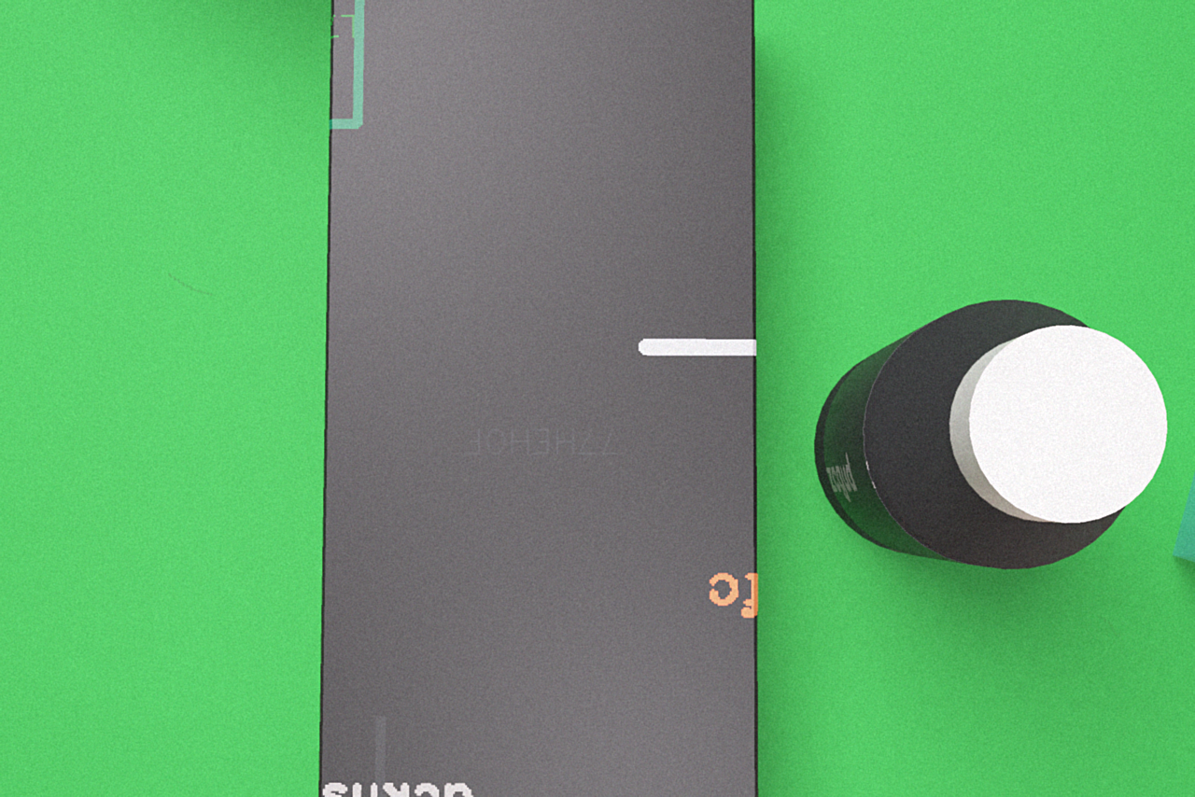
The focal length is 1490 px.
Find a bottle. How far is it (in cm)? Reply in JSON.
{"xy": [991, 437], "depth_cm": 22.7}
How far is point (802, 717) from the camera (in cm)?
32.9
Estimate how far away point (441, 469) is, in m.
0.296
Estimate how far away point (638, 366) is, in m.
0.297
